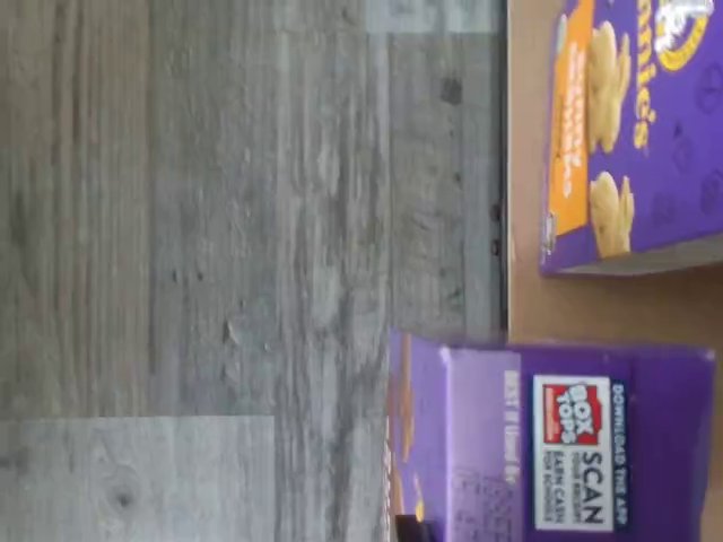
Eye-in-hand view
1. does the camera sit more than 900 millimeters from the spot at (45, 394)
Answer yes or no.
No
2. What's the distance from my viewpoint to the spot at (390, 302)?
440 millimeters
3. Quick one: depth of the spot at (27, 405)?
435 millimeters
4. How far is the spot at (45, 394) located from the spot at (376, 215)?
240 millimeters
